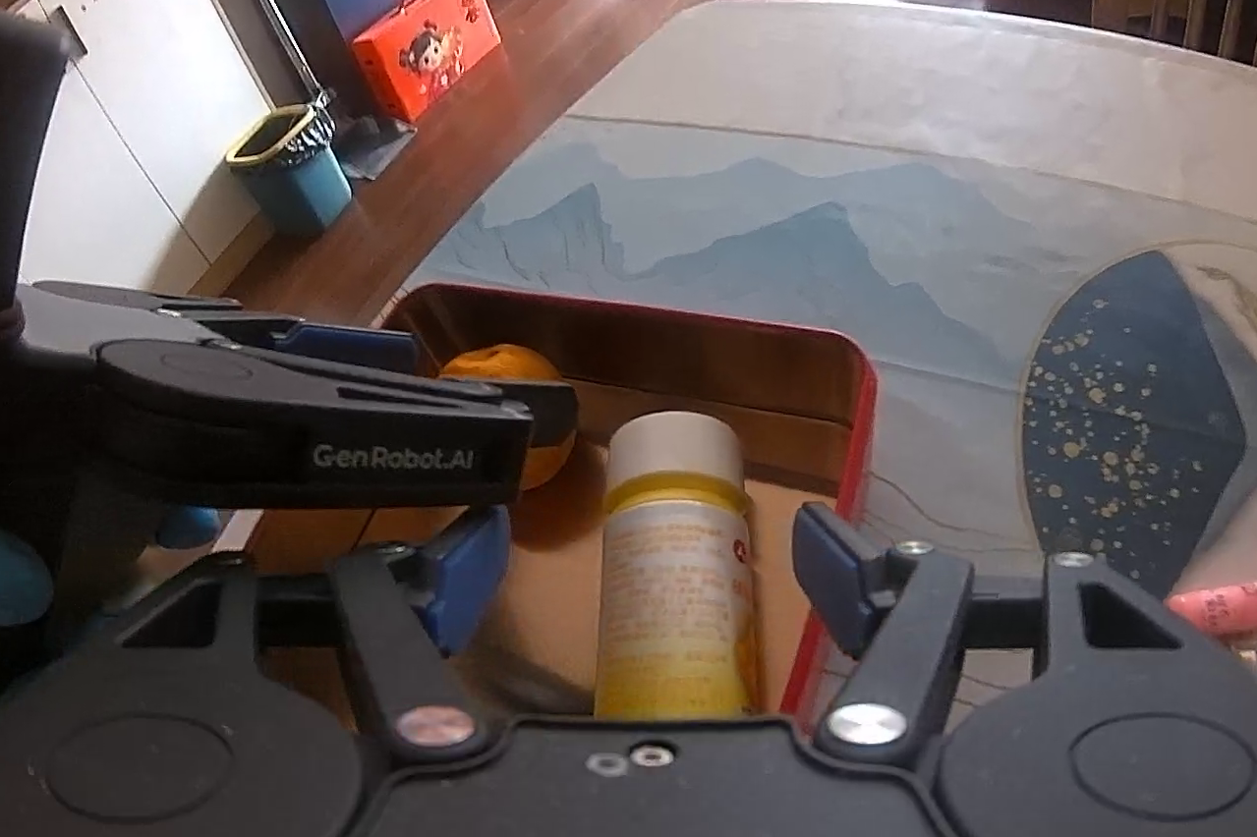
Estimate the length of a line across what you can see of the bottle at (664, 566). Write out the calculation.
Real span ≈ 4.4 cm
Endpoints: (601, 566), (753, 566)
Span in pixels = 753 - 601 = 152 px
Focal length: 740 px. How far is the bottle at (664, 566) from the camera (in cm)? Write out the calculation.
Depth = focal length · real span / span in pixels = 740 · 4.4 / 152 = 21.4 cm
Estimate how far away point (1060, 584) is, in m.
0.078
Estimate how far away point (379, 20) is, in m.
1.933
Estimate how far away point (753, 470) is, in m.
0.269
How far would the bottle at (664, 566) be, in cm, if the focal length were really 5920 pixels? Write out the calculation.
Depth = focal length · real span / span in pixels = 5920 · 4.4 / 152 = 171.4 cm
